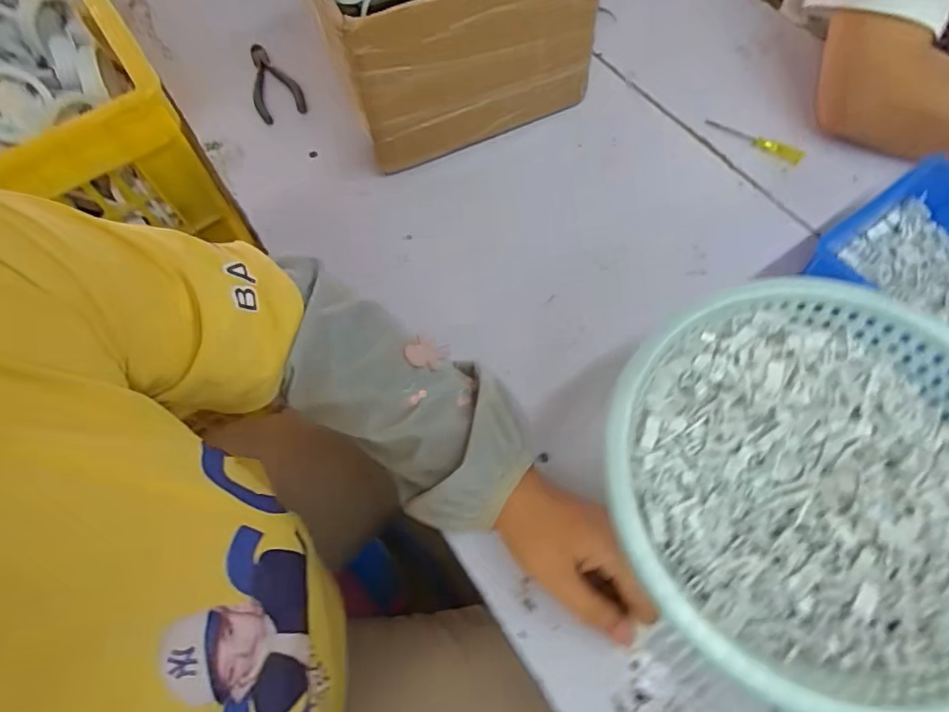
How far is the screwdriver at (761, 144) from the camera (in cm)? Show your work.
Opposite edges: (706, 119), (799, 162)
Real size parallel to the image plane ≈ 9.8 cm
Apparent size = √((799 - 706)² + (162 - 119)²) = 102 px
Focal length ≈ 550 px
Depth = focal length · real size / apparent size = 550 · 9.8 / 102 = 52.8 cm
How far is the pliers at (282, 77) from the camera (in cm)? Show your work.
Opposite edges: (250, 48), (273, 122)
Real size parallel to the image plane ≈ 8.5 cm
Apparent size = √((273 - 250)² + (122 - 48)²) = 77 px
Depth = focal length · real size / apparent size = 550 · 8.5 / 77 = 60.7 cm
